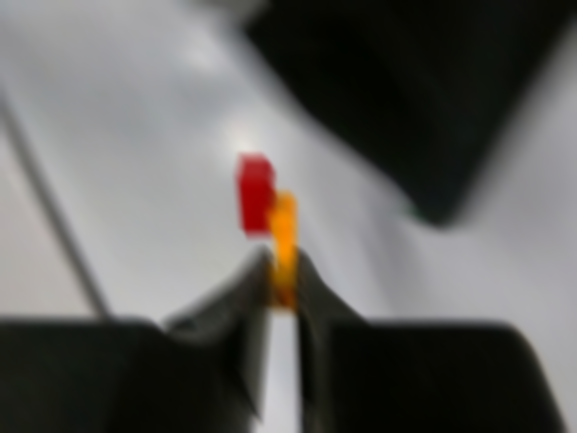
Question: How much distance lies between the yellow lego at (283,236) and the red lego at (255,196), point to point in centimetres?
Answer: roughly 1.8 centimeters

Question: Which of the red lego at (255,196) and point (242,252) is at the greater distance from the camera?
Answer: point (242,252)

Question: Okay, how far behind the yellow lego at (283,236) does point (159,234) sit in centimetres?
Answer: roughly 15.7 centimeters

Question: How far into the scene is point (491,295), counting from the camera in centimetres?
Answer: roughly 25.0 centimeters

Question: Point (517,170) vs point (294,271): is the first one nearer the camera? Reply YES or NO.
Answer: NO

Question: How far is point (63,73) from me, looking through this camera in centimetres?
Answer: roughly 28.0 centimeters

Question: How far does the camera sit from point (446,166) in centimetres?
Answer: roughly 9.3 centimeters

